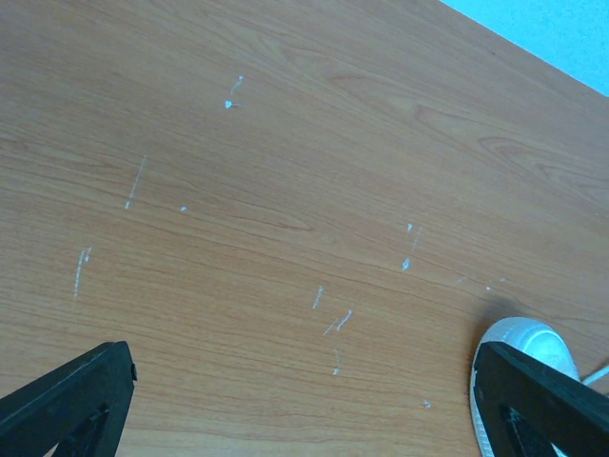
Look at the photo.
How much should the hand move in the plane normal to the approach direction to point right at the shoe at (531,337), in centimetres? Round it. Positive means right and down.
[20, 15]
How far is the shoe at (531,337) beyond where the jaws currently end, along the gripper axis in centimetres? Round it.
18
